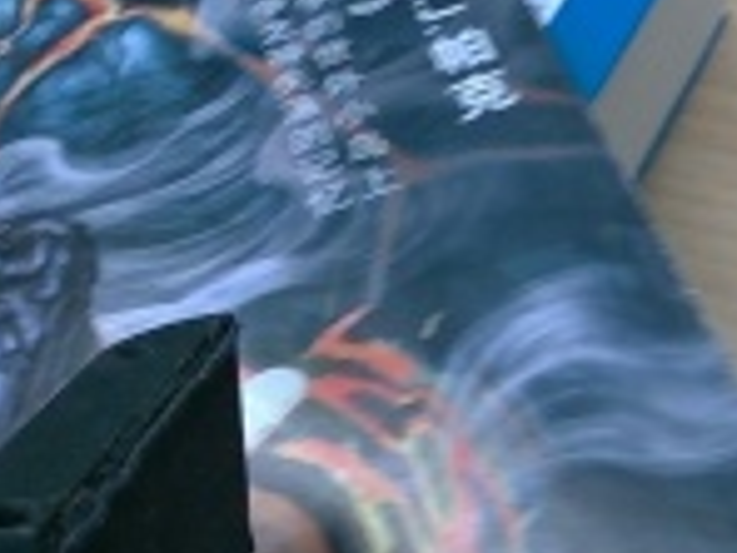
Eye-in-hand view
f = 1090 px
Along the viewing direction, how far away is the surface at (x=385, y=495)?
0.108 m
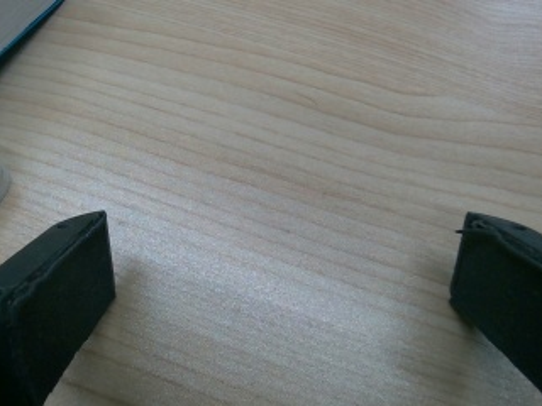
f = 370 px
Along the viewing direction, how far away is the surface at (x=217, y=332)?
0.092 m
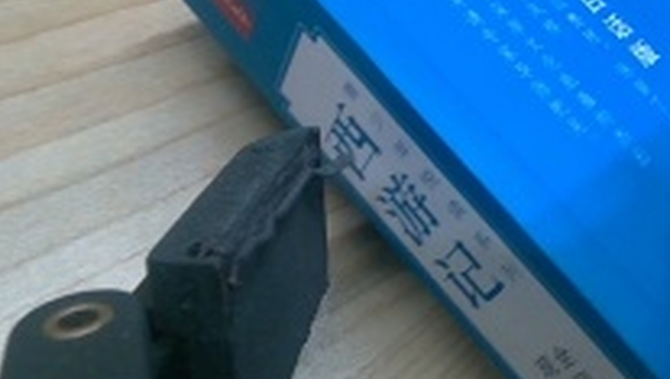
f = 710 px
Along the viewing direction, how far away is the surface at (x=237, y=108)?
0.142 m
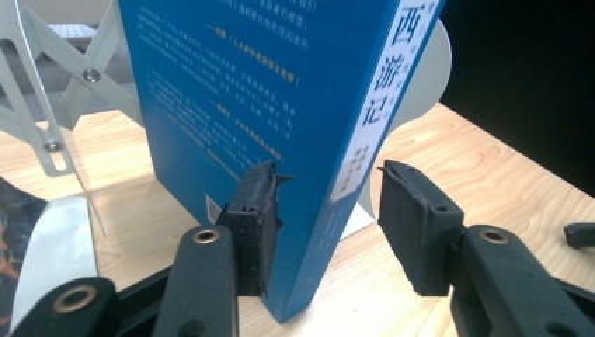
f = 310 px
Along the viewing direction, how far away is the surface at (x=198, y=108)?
0.163 m
